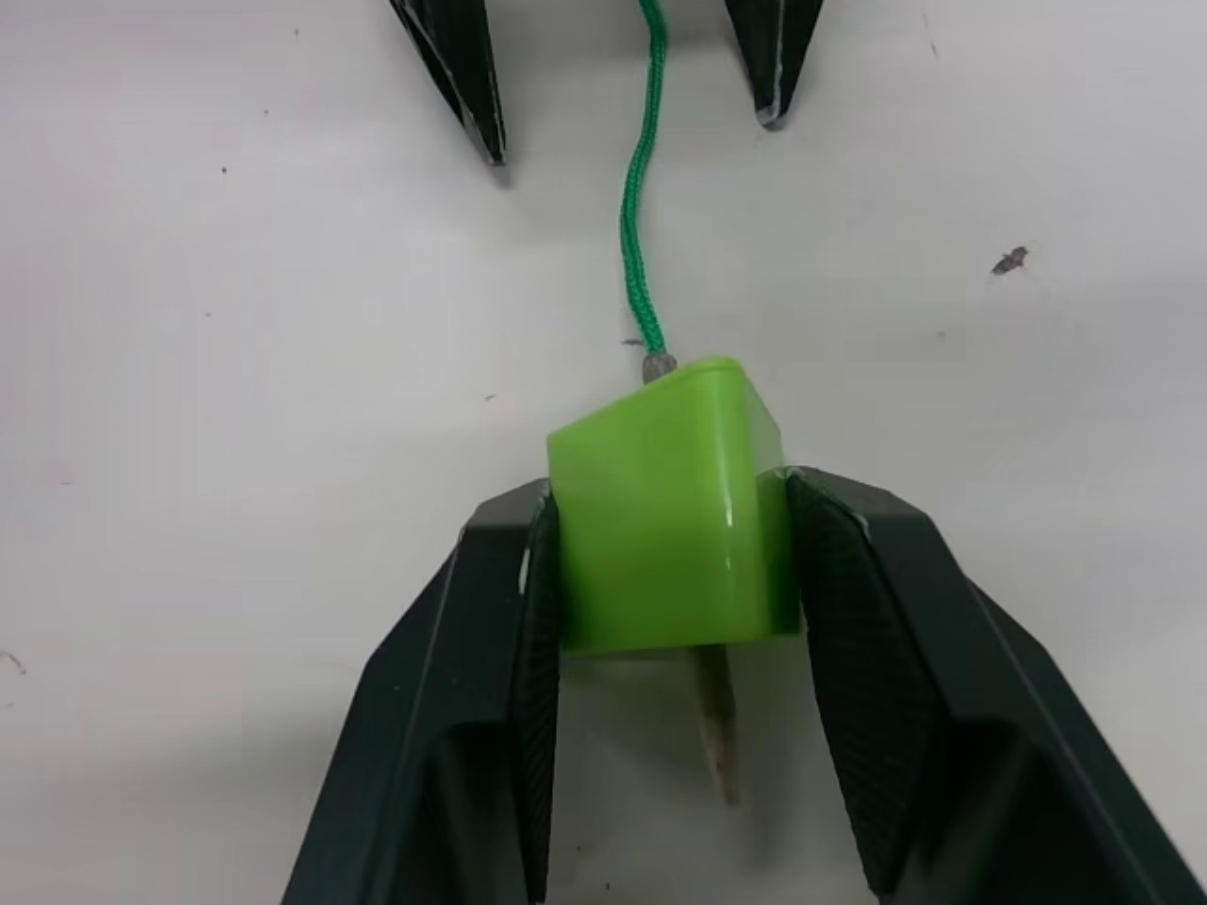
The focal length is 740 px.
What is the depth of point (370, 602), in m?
0.094
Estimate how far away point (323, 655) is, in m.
0.092
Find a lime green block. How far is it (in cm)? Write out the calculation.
Pixel: (664, 510)
Endpoints: (659, 379), (685, 647)
Size in pixels = sqrt((685 - 659)^2 + (647 - 379)^2) = 269 px
Physical size ≈ 2.9 cm
Depth = focal length * physical size / size in pixels = 740 * 2.9 / 269 = 8.0 cm
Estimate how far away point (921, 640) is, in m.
0.061
